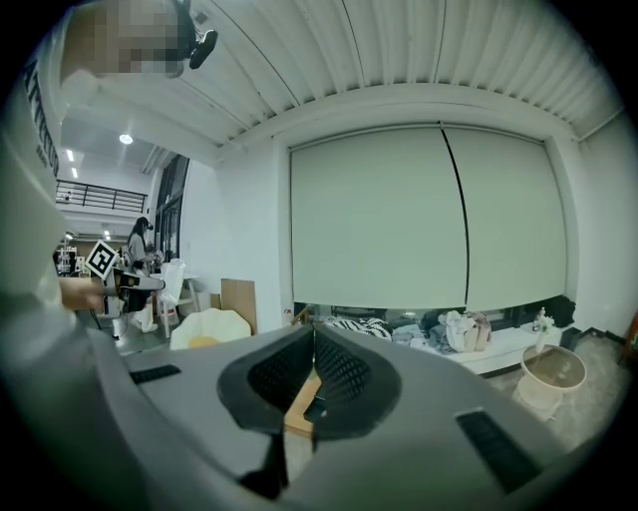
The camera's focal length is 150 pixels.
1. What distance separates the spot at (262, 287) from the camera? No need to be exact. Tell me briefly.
The spot at (262, 287) is at a depth of 155 cm.
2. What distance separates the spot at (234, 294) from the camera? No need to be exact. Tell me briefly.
The spot at (234, 294) is at a depth of 171 cm.
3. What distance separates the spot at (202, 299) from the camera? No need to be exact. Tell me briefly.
The spot at (202, 299) is at a depth of 179 cm.
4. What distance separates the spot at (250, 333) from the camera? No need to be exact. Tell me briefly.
The spot at (250, 333) is at a depth of 147 cm.
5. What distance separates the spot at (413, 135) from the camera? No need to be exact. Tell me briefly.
The spot at (413, 135) is at a depth of 116 cm.
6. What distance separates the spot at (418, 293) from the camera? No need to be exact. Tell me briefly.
The spot at (418, 293) is at a depth of 119 cm.
